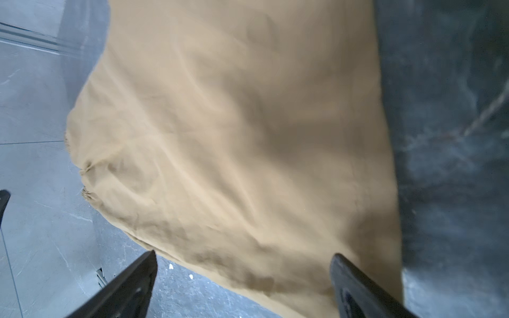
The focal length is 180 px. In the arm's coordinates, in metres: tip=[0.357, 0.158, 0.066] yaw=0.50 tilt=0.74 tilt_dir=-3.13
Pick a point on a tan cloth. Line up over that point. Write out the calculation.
Tan cloth: pixel (228, 140)
Spot straight below the gripper: (281, 225)
Gap right in the picture ≈ -0.039 m
Gap up in the picture ≈ 0.056 m
Picture right, in the arm's axes = (cos(yaw), sin(yaw)) = (cos(0.50), sin(0.50)) = (0.878, 0.479)
Picture up, in the arm's axes = (-sin(yaw), cos(yaw)) = (-0.479, 0.878)
Move = gap right × picture right + gap up × picture up = -0.039 × (0.878, 0.479) + 0.056 × (-0.479, 0.878) = (-0.061, 0.030) m
New position = tip + move = (0.357, 0.158) + (-0.061, 0.030) = (0.296, 0.188) m
Distance to move = √((-0.061)² + 0.030²) = 0.068 m
Lined up before the move (within 0.02 m)? 0.068 ≥ 0.02, so no
